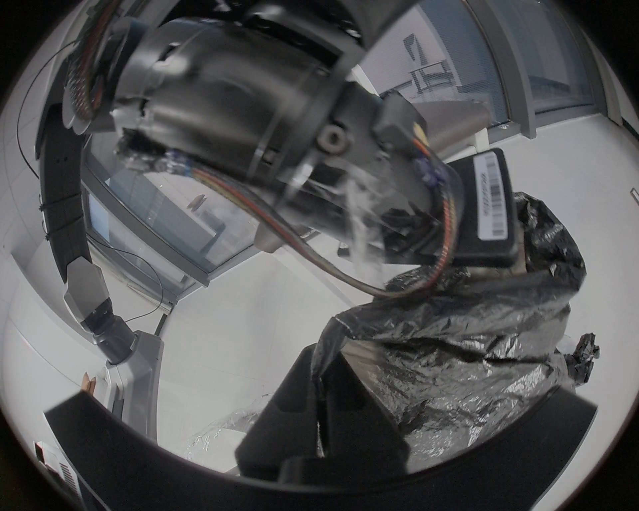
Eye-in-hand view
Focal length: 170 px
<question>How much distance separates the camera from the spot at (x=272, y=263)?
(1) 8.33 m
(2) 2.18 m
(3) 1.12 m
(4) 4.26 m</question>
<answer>(3)</answer>
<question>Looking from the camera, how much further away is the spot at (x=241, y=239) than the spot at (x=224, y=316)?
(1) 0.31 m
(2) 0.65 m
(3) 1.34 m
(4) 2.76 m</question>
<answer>(1)</answer>
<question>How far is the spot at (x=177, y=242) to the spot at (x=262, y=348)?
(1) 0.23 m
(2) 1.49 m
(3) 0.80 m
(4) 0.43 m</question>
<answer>(2)</answer>
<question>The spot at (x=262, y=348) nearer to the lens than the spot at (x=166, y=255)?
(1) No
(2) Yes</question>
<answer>(2)</answer>
